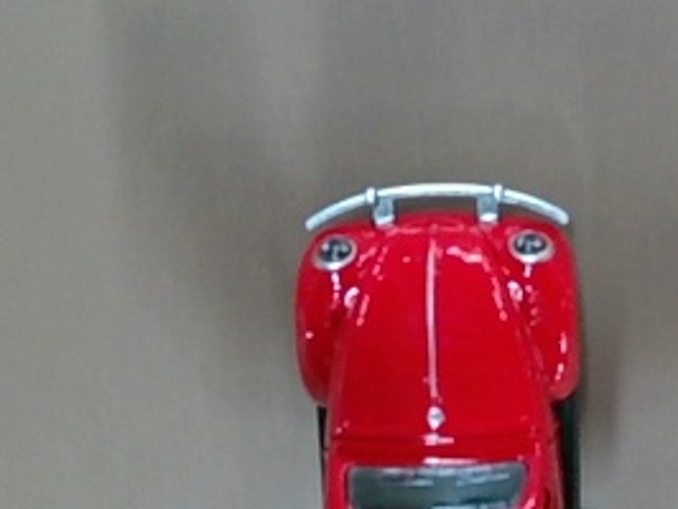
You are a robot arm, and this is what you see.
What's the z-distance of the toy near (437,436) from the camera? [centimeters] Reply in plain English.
The distance between the lens and the toy near (437,436) is 14 cm.
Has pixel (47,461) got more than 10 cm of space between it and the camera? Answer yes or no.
yes
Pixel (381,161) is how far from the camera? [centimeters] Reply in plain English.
Along the camera's viewing axis, pixel (381,161) is 17 cm out.
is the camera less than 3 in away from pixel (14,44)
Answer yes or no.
no
